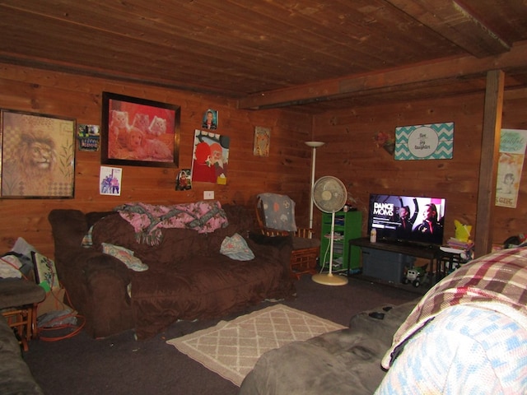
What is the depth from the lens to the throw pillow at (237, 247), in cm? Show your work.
Edges: (219, 251), (252, 251)
True size across the line of sight ≈ 35.2 cm
Apparent size = 252 − 219 = 33 px
Focal length ≈ 390 px
Depth = focal length × true size / apparent size = 390 × 35.2 / 33 = 416.0 cm
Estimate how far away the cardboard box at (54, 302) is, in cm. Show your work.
Edges: (36, 314), (68, 306)
True size across the line of sight ≈ 28.6 cm
Apparent size = √((68 − 36)² + (314 − 306)²) = 33 px
Depth = focal length × true size / apparent size = 390 × 28.6 / 33 = 338.0 cm
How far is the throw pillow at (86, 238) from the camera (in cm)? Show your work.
Edges: (90, 226), (90, 247)
True size across the line of sight ≈ 19.2 cm
Apparent size = 247 − 226 = 21 px
Depth = focal length × true size / apparent size = 390 × 19.2 / 21 = 356.6 cm
